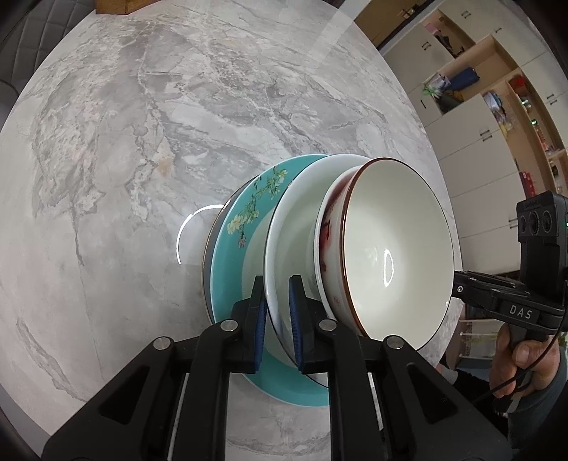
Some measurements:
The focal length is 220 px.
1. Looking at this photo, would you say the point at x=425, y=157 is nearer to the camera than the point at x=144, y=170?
no
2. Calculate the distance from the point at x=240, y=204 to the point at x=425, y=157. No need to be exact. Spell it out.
four hundred one millimetres
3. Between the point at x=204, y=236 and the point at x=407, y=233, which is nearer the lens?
the point at x=407, y=233
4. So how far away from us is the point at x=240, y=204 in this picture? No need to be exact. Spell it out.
one hundred forty-one millimetres
